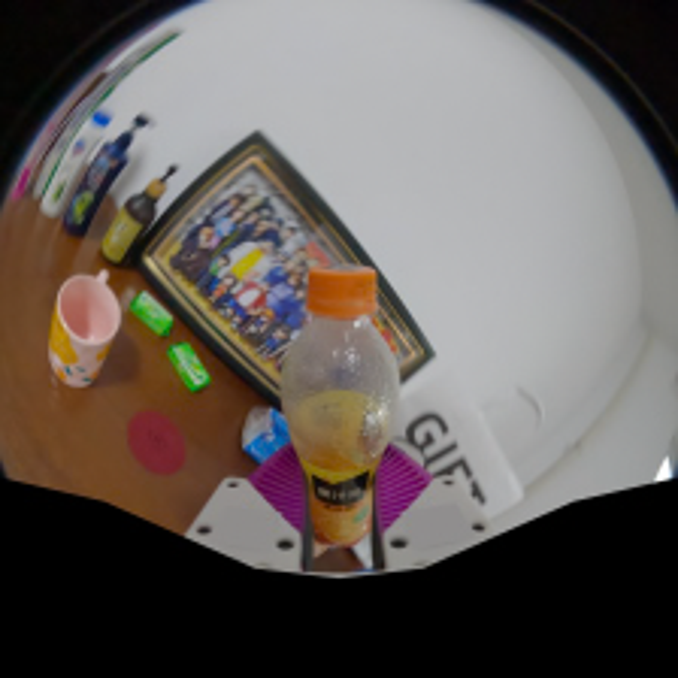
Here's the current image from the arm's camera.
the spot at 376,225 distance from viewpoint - 53.0 centimetres
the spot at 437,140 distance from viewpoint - 45.3 centimetres
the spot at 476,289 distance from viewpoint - 62.1 centimetres
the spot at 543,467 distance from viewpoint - 93.7 centimetres
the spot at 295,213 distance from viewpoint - 44.6 centimetres
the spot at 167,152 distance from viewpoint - 38.0 centimetres
